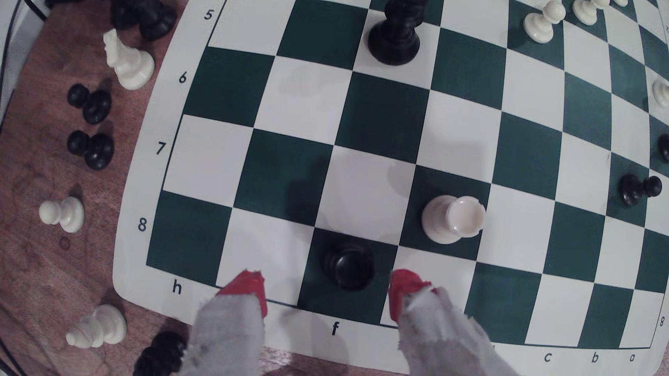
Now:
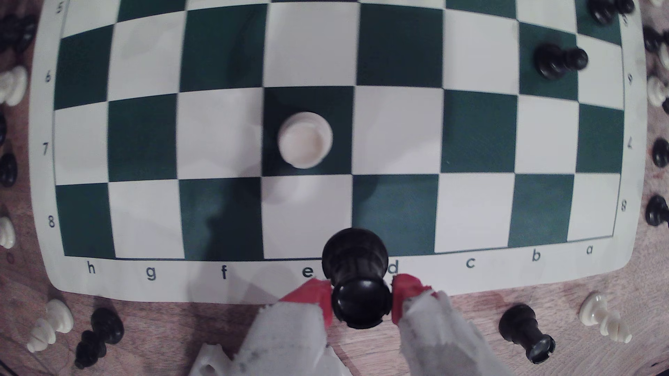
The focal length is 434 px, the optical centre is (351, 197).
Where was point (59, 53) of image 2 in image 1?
[202, 60]
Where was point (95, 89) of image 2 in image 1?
[241, 111]
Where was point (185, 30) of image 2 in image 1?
[349, 89]
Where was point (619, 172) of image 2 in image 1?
[663, 292]
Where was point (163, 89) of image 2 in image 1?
[319, 137]
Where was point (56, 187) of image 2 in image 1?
[163, 192]
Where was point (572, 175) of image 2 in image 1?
[632, 291]
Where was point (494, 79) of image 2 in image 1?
[590, 199]
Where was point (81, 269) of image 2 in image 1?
[163, 285]
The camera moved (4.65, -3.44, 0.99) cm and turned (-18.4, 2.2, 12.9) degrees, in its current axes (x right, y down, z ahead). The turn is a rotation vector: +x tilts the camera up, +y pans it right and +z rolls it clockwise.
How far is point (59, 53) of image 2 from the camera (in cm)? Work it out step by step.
Same point in image 1: (202, 60)
Lens distortion: too large to triangulate
Estimated depth ≈ 15.0 cm
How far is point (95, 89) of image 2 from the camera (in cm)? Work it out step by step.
Same point in image 1: (241, 111)
Lens distortion: too large to triangulate
Estimated depth ≈ 15.8 cm
